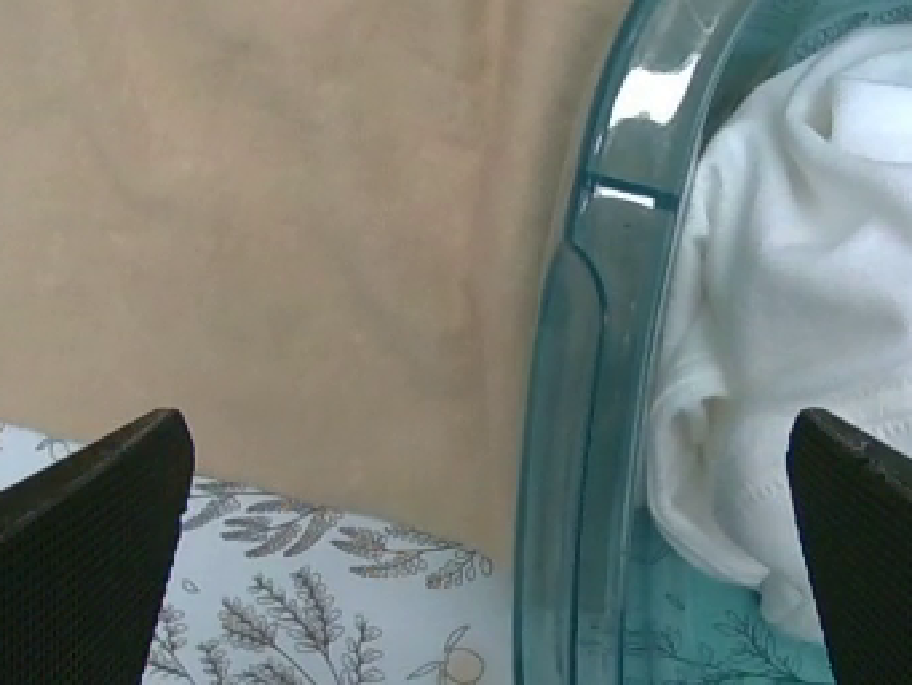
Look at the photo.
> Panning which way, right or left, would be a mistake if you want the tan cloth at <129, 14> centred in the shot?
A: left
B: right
B
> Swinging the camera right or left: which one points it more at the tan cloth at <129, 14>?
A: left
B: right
A
